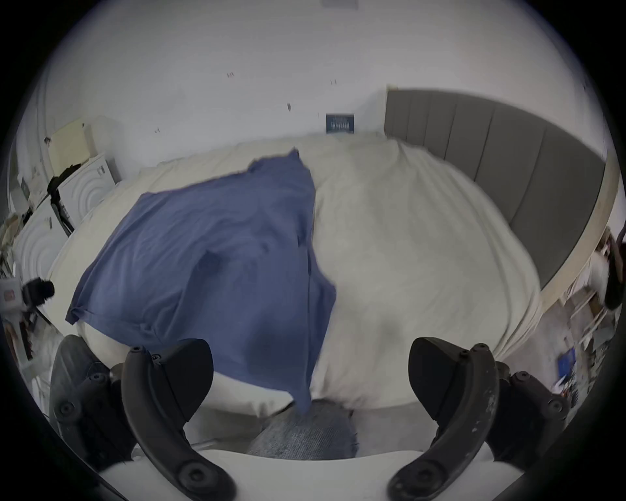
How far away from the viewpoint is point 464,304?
7.89 inches

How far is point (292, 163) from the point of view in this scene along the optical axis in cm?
45.7

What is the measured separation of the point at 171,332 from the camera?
178 millimetres

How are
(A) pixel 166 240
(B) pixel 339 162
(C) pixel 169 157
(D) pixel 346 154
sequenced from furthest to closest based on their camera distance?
(C) pixel 169 157 → (D) pixel 346 154 → (B) pixel 339 162 → (A) pixel 166 240

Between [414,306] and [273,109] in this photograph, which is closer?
[414,306]

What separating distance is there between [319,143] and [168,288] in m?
0.769

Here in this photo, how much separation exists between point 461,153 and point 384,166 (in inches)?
10.03

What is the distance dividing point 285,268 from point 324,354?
0.397 feet

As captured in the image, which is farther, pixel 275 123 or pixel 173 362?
pixel 275 123

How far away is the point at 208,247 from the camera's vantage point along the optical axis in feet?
0.921

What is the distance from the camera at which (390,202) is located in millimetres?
360

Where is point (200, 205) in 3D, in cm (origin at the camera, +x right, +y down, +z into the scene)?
(-27.3, -11.0, 38.8)

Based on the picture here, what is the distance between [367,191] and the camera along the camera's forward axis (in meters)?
0.390

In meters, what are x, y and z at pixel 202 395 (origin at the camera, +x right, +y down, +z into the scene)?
(-0.052, 0.069, 0.060)

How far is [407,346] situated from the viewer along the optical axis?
0.178 meters

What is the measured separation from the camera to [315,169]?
481mm

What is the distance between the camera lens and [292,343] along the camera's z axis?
186 mm

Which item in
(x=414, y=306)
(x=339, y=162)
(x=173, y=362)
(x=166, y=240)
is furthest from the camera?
(x=339, y=162)

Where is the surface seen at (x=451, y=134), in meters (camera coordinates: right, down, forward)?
(0.437, -0.369, 0.398)

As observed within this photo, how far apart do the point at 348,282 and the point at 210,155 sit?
0.968 m

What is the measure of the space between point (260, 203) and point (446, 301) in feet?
1.200

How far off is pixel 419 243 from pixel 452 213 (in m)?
0.149

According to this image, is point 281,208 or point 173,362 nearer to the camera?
point 173,362
